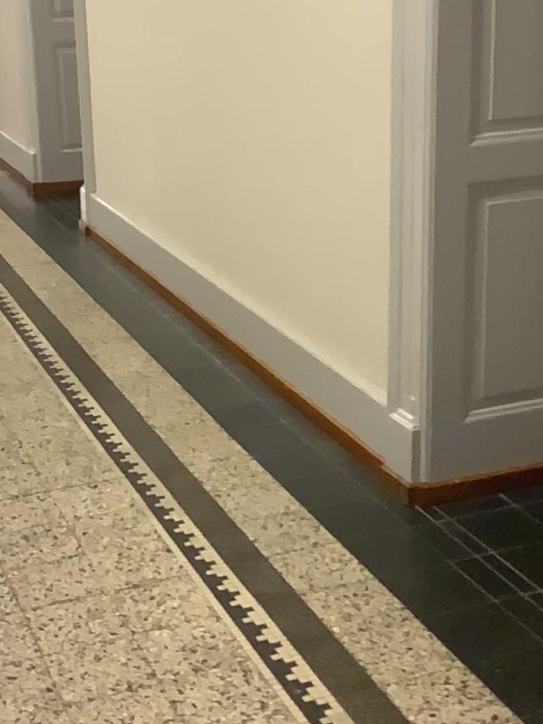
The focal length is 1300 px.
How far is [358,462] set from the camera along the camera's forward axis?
373 cm

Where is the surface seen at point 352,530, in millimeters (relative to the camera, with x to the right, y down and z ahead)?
(207, 428, 3361)

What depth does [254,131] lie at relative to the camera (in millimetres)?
4316

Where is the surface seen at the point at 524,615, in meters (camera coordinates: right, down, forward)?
(0.56, 0.56, 2.94)

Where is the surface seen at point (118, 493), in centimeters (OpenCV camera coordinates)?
(-42, 36, 359)

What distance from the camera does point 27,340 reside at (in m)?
4.77

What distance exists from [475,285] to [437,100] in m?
0.51

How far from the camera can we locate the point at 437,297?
333 cm

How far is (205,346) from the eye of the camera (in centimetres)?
478

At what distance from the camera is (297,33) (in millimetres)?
3869

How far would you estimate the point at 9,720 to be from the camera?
2.59 m

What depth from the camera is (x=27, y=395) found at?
4258 mm

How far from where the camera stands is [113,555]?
3.25m
